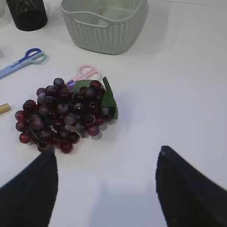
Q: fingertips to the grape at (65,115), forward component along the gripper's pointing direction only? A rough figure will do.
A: 207 millimetres or so.
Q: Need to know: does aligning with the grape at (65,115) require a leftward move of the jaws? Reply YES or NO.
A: YES
